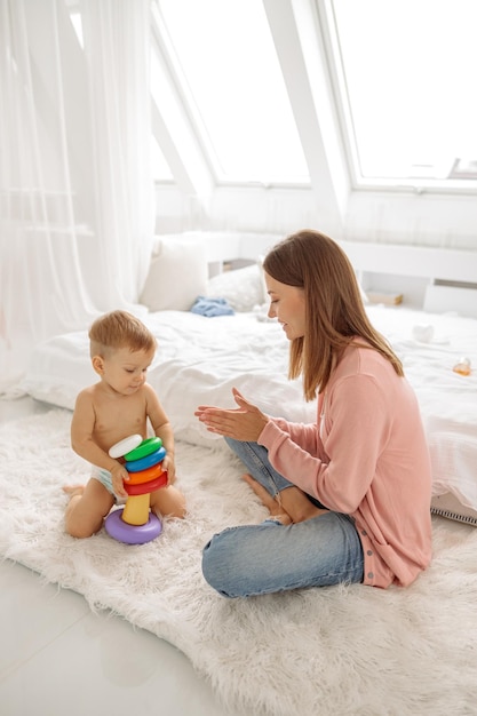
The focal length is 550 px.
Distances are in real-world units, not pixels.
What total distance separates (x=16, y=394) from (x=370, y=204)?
2.57m

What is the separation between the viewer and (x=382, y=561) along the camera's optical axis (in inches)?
48.2

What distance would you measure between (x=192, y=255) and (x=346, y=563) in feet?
7.87

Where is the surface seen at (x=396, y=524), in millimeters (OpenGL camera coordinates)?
(345, -364, -1200)

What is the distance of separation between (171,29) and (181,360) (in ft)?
8.71

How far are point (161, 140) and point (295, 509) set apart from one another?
333 centimetres

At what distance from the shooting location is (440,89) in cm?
309

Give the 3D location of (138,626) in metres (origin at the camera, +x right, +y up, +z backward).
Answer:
(-0.21, -0.57, -1.16)

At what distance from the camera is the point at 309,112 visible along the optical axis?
3.20 m

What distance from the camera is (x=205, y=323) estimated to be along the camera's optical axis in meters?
2.77

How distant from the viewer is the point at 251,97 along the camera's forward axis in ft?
12.3

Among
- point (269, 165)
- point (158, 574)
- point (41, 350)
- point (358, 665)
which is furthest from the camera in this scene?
point (269, 165)

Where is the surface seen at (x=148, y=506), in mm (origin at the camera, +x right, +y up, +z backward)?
(-237, -388, -1436)

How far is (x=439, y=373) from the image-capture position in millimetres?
1946

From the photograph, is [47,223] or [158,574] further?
[47,223]

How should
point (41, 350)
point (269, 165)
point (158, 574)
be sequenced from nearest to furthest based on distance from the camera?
point (158, 574) < point (41, 350) < point (269, 165)

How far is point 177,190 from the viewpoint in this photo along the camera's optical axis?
441 centimetres

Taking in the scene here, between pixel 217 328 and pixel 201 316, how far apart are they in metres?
0.39

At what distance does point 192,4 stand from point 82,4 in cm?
117

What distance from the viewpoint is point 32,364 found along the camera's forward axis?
2.33 m

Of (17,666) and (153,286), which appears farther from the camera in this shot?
(153,286)

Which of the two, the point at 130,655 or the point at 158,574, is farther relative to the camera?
the point at 158,574

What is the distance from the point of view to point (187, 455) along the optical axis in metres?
1.89
